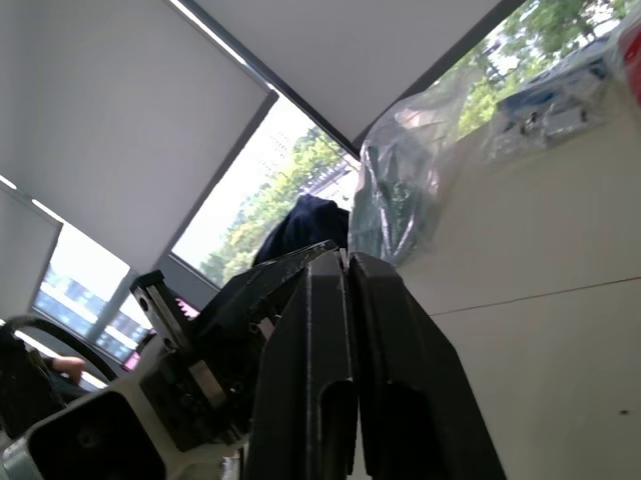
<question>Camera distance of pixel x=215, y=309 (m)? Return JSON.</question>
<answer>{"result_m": 0.142}</answer>
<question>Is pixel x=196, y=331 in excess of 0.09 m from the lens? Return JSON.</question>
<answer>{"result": true}</answer>
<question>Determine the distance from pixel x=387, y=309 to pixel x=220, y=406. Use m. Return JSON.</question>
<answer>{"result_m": 0.106}</answer>
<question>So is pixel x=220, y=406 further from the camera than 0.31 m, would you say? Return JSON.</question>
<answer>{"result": false}</answer>
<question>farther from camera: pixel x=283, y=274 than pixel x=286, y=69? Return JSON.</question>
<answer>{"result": false}</answer>
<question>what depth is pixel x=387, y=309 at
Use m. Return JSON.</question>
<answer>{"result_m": 0.070}</answer>
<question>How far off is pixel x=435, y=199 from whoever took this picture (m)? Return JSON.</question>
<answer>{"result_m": 0.578}</answer>
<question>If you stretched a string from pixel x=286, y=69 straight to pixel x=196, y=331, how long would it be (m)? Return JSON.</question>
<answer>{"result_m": 1.096}</answer>
